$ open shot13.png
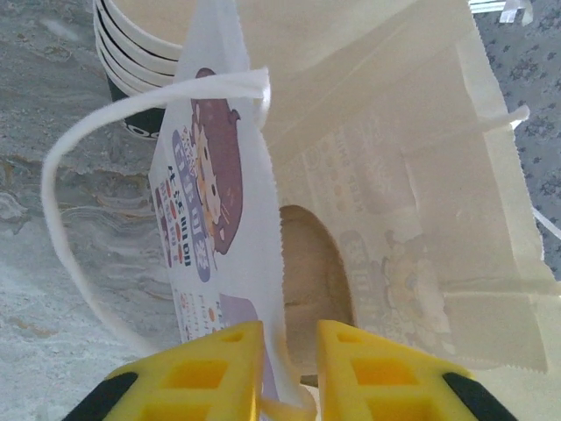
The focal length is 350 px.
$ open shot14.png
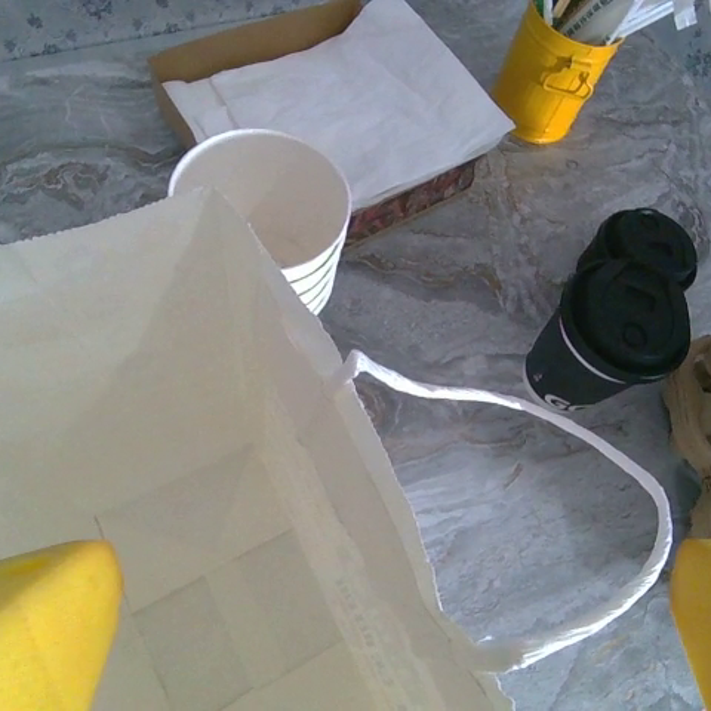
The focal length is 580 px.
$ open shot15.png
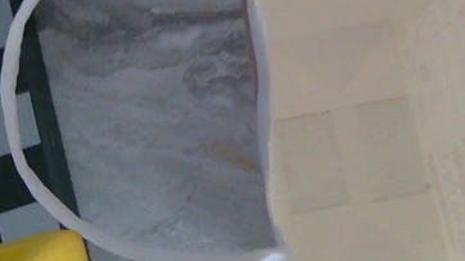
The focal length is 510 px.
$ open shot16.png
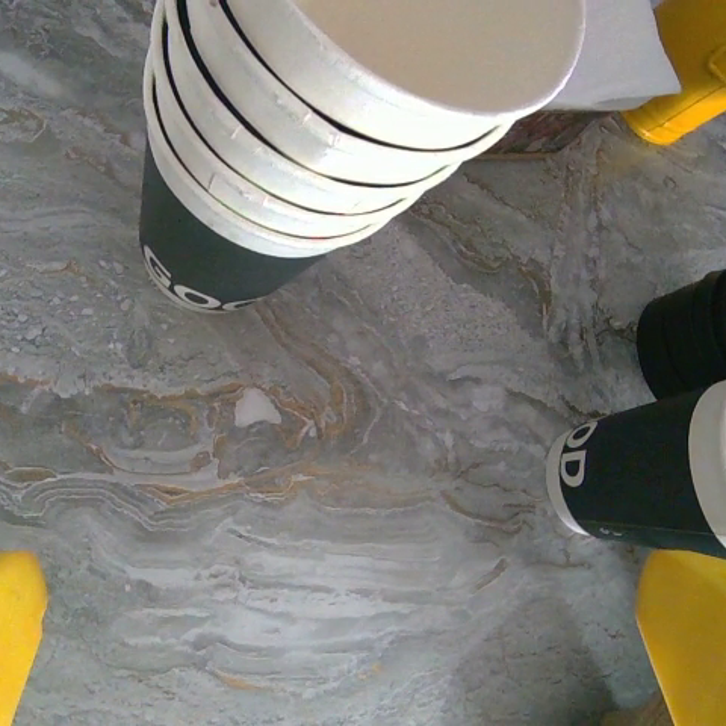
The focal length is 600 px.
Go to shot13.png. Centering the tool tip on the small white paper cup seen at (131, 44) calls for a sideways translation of nine centimetres to the left.
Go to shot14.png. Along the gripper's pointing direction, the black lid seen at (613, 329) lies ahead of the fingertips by twenty-seven centimetres.
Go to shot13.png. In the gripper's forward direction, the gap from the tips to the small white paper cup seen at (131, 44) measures fifteen centimetres.
